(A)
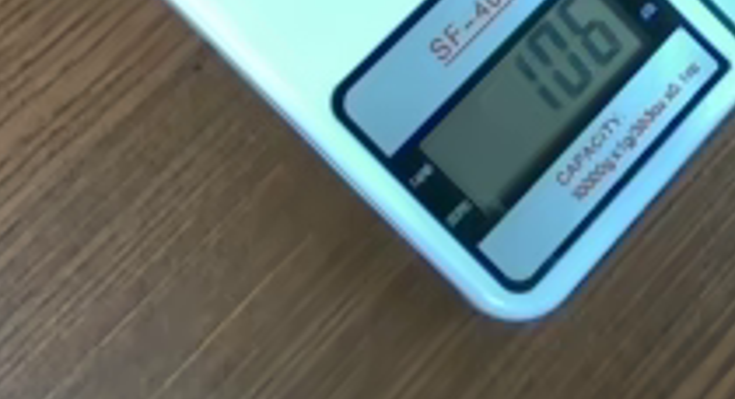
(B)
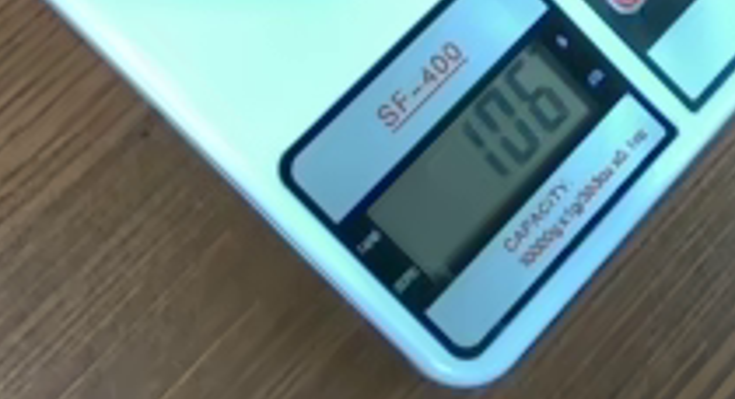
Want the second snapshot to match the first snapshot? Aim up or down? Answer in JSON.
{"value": "down"}

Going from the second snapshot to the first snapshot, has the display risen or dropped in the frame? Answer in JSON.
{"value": "risen"}

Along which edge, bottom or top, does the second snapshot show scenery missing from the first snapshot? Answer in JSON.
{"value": "top"}

